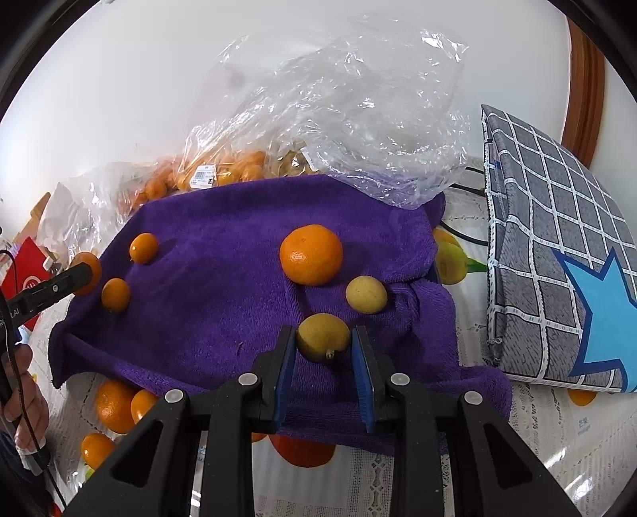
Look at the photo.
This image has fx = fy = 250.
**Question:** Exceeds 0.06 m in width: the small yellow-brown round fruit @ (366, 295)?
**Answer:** No.

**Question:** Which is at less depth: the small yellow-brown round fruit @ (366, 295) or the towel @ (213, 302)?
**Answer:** small yellow-brown round fruit

